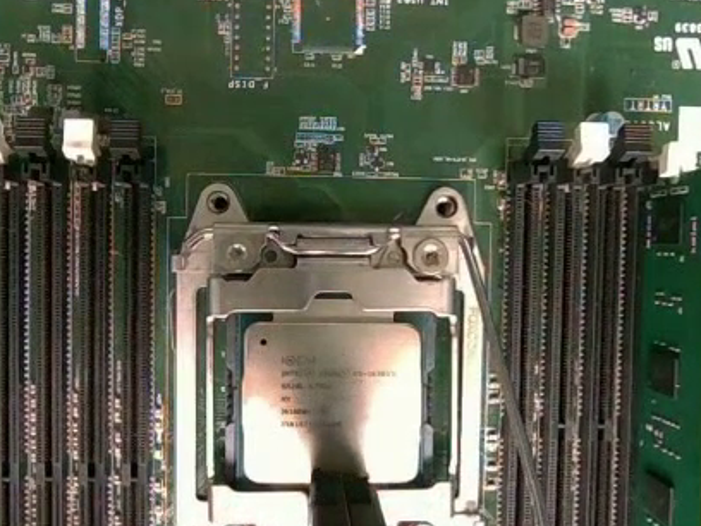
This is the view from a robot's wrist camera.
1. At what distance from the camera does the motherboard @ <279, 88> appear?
Approx. 169 mm.
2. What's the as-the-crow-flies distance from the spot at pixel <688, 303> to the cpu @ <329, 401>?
Approx. 84 mm.
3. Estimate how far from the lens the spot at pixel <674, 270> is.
Approx. 161 mm.
